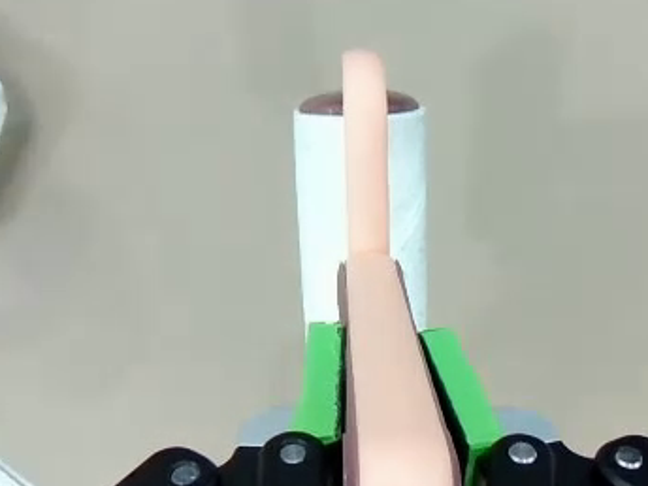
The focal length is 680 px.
Input: Distance of the roll near x=321, y=204 from the lens? Give it in centimetres. No need to be exact.
Output: 20 cm
Input: Give me the direct distance from the roll near x=321, y=204 to pixel x=225, y=217. Give it in centimetres. No need to be exact.
Output: 23 cm
Input: How do pixel x=477, y=349 and pixel x=362, y=72 compare, which is closer to the camera?
Output: pixel x=362, y=72
Input: Work out how far pixel x=225, y=217 is from the camera's viewpoint. Give it in centimetres. No need to be exact.
Output: 43 cm
Input: From the camera's point of view, is pixel x=377, y=202 or pixel x=274, y=260 farther away?
Output: pixel x=274, y=260
Input: Estimate depth: pixel x=36, y=93. Give it in centimetres. No need to be exact.
Output: 42 cm
